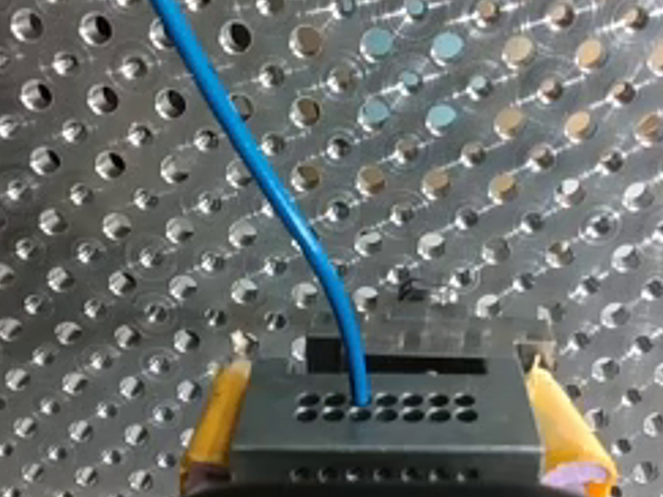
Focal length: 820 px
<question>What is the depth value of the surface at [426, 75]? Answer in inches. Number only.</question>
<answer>9.3</answer>
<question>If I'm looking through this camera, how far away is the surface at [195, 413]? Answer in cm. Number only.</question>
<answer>29.0</answer>
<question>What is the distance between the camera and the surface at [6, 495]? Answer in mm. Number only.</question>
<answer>315</answer>
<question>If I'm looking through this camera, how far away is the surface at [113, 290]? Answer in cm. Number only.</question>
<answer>27.4</answer>
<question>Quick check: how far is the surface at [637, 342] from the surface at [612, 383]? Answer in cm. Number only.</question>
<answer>1.6</answer>
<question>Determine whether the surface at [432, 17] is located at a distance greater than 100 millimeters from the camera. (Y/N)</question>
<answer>Y</answer>
